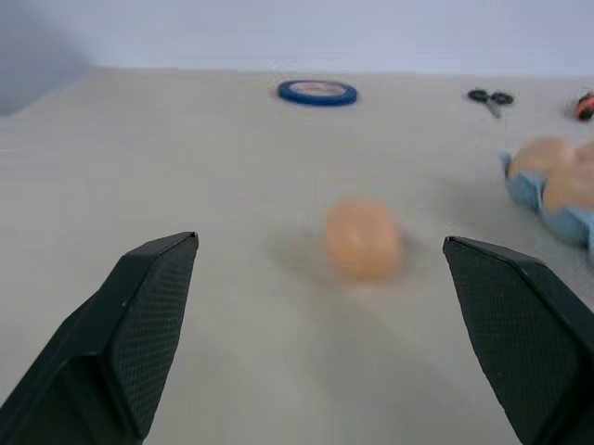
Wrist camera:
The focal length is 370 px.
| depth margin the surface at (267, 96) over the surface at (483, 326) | 445 millimeters |
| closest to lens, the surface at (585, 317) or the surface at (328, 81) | the surface at (585, 317) |
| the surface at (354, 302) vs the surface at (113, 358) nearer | the surface at (113, 358) |
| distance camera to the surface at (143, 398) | 67 millimeters |
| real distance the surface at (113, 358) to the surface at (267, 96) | 512 millimeters |
